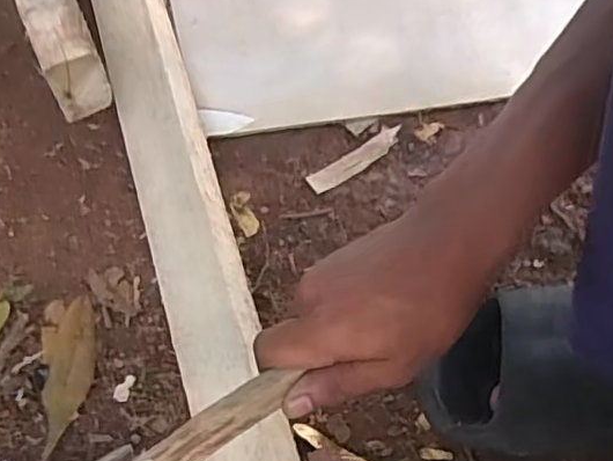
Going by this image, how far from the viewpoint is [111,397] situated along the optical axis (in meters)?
0.48

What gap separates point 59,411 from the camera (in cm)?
46.3

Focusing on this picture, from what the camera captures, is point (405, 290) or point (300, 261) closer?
point (405, 290)

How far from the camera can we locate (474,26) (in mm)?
701

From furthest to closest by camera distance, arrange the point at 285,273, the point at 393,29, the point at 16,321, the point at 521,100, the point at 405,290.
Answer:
1. the point at 393,29
2. the point at 285,273
3. the point at 16,321
4. the point at 521,100
5. the point at 405,290

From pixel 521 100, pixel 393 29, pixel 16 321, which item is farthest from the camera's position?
pixel 393 29

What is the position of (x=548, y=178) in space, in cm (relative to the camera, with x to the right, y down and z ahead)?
(11.1, -2.3, 34.3)

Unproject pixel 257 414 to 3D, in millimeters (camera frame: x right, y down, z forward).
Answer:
(-25, 93, 349)

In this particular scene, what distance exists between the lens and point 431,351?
350 mm

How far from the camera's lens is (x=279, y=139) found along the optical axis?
0.62 metres

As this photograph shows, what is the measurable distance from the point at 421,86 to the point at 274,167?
15.4 cm

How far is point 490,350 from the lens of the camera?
47.4 centimetres

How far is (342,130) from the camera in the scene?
633 millimetres

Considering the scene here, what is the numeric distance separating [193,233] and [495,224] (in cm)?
22.7

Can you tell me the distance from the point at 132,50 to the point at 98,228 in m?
0.15

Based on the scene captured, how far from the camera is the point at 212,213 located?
51.3 centimetres

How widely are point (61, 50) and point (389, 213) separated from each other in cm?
28.0

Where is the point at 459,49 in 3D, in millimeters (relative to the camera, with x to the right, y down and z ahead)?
(138, -163, 684)

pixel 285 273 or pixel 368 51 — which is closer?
pixel 285 273

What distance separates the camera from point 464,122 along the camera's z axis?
2.163 ft

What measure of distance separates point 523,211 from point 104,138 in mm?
388

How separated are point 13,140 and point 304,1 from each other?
30.1 centimetres

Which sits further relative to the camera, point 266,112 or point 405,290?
point 266,112
